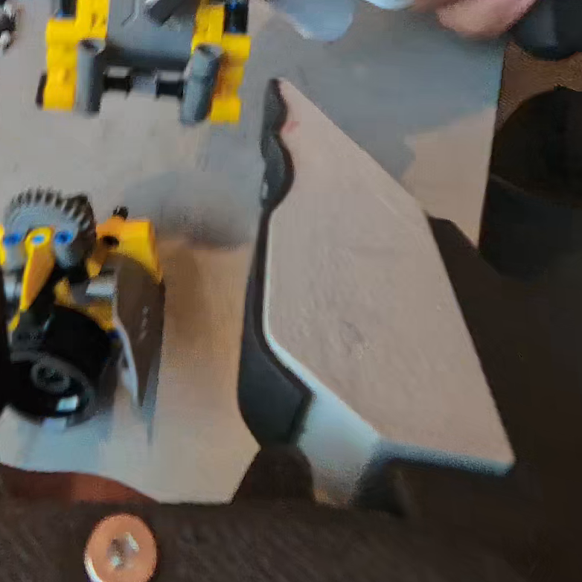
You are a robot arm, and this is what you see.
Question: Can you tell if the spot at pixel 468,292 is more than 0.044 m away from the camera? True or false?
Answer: True

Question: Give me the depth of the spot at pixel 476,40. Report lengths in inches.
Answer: 9.7 in

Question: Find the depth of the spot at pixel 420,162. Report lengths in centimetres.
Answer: 22.3 cm

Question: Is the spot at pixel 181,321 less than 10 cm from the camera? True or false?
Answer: False

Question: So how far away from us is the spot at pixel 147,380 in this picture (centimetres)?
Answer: 18.2 cm

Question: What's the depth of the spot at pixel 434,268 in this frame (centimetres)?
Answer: 9.2 cm

